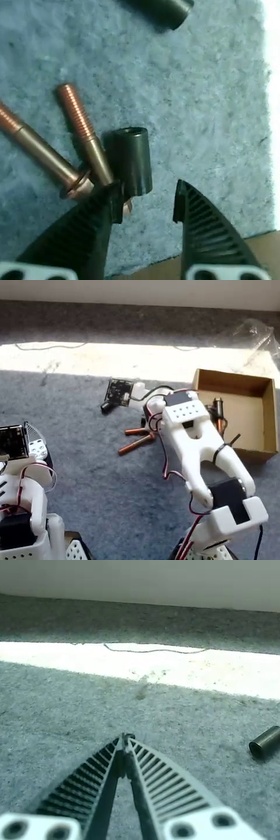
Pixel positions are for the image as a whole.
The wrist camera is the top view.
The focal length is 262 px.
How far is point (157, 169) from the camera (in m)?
0.15
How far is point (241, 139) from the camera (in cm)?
16.9
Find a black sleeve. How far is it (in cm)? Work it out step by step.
Position in the image: (131, 157)
Endpoints: (123, 128), (139, 195)
Size in pixels = √((139 − 123)² + (195 − 128)²) = 69 px
Actual size ≈ 3.6 cm
Distance = focal length × actual size ÷ size in pixels = 262 × 3.6 ÷ 69 = 13.7 cm
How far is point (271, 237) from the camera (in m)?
0.19
